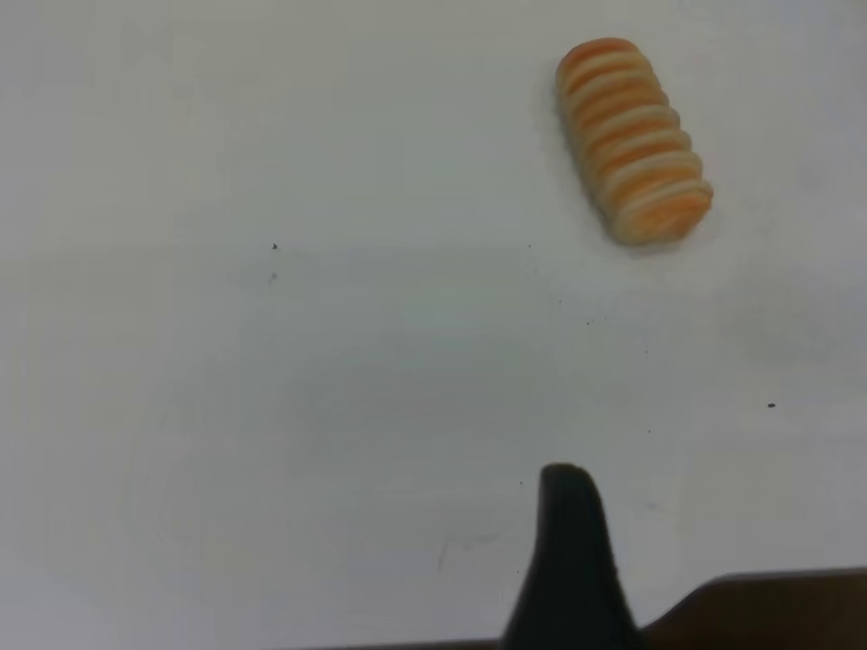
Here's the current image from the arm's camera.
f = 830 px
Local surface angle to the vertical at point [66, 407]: 90°
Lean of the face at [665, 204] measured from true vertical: 68°
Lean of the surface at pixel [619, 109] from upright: 75°
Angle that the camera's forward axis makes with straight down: 27°
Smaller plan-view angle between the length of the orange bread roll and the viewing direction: 12°
